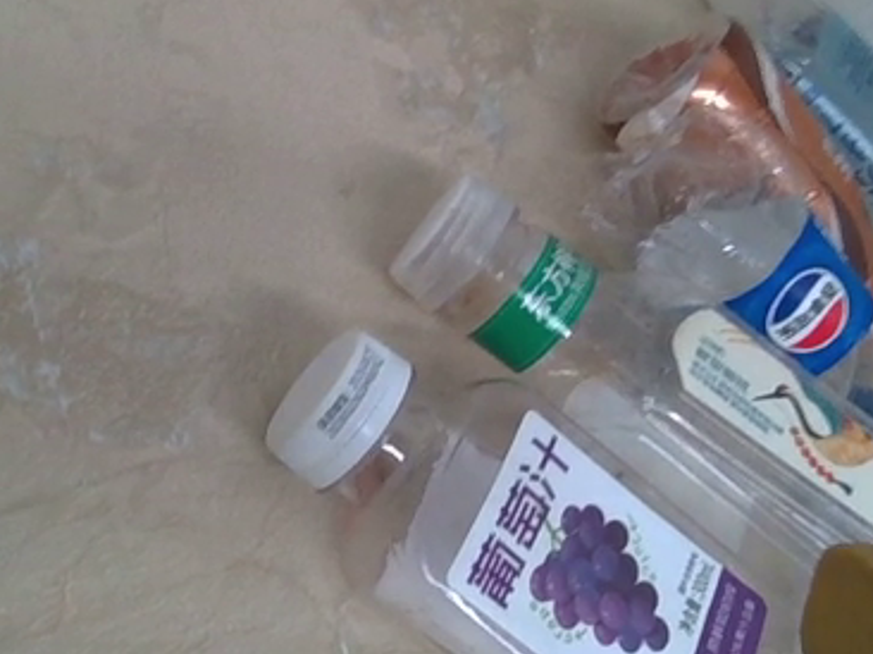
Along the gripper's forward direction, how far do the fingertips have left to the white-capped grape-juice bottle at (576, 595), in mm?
104
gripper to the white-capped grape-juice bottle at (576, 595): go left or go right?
right
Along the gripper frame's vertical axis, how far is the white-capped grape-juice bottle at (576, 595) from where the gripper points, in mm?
108 down
